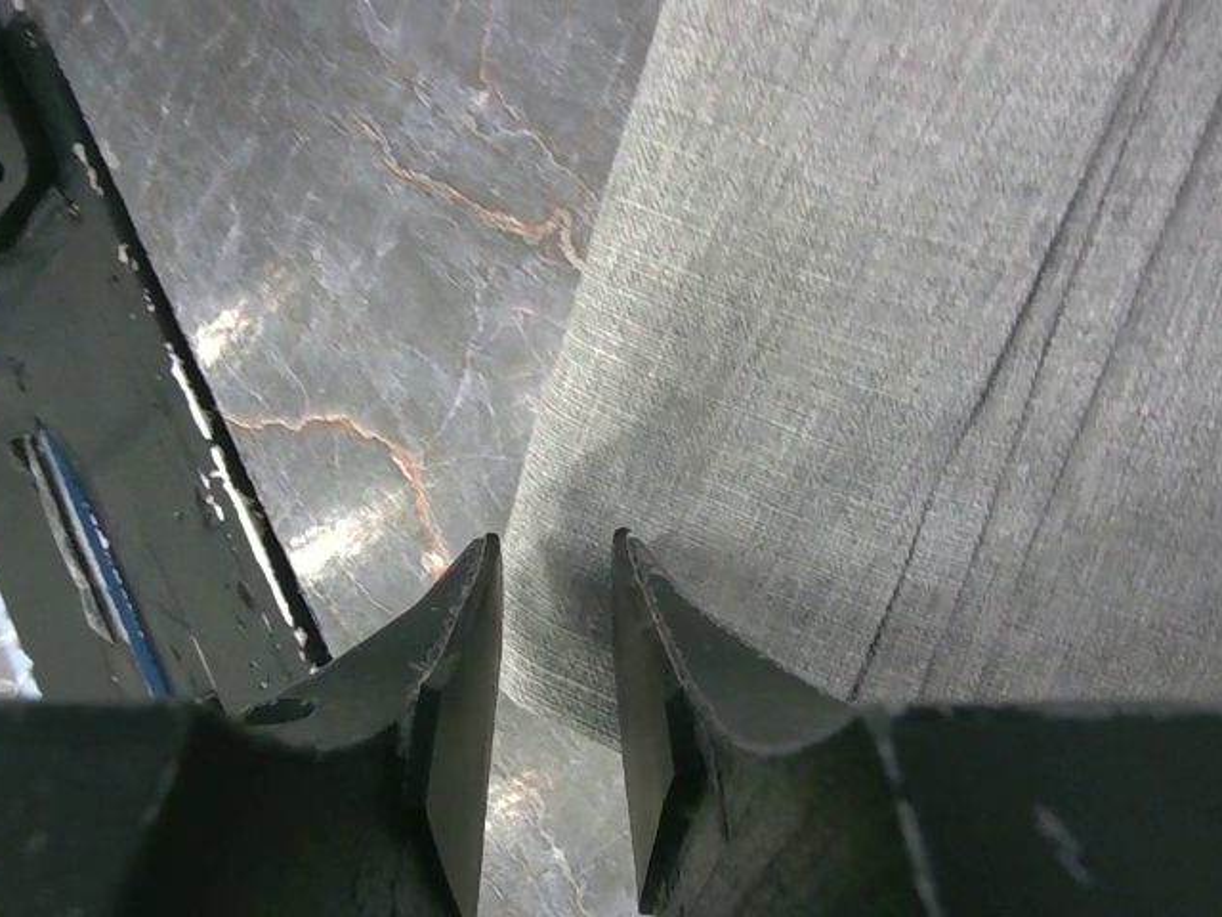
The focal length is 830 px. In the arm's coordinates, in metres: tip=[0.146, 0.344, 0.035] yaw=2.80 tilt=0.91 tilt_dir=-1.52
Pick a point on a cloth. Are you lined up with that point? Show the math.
Cloth: pixel (959, 402)
Going straight down, the gripper lands at: (596, 539)
Offset right in the picture ≈ 0.066 m
Offset up in the picture ≈ 0.028 m
Picture right, in the arm's axes = (cos(yaw), sin(yaw)) = (cos(2.80), sin(2.80)) = (-0.942, 0.335)
Picture up, in the arm's axes = (-sin(yaw), cos(yaw)) = (-0.335, -0.942)
Move = offset right × picture right + offset up × picture up = 0.066 × (-0.942, 0.335) + 0.028 × (-0.335, -0.942) = (-0.072, -0.004) m
New position = tip + move = (0.146, 0.344) + (-0.072, -0.004) = (0.074, 0.340) m
Distance to move = √((-0.072)² + (-0.004)²) = 0.072 m
Lined up (within 0.02 m)? 0.072 ≥ 0.02, so no
